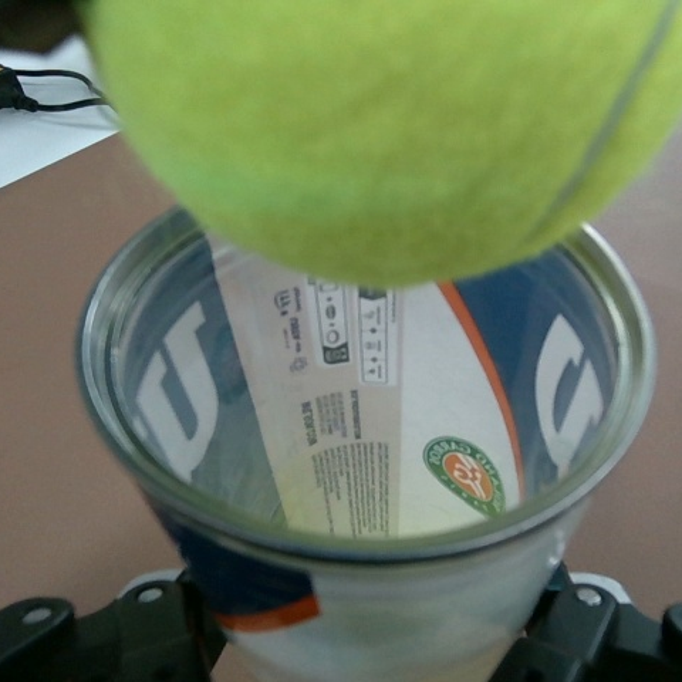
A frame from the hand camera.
Given the gripper's current pointing direction, how far ahead of the fingertips is the can at pixel (368, 465)? I need it in millimeters.
Approx. 43 mm.
The gripper needs to line up with the can at pixel (368, 465); what side-to-side move does that take? I need it in millimeters.
9 mm to the left to line up with the can at pixel (368, 465).
In 3D, how far are the fingertips from the tennis ball at pixel (378, 142)? I need it in millimeters.
My estimate: 129 mm.
How much up or down, in tool terms, separates the jaws' aim from the can at pixel (368, 465)? I need it in millimeters.
14 mm up relative to the gripper axis.
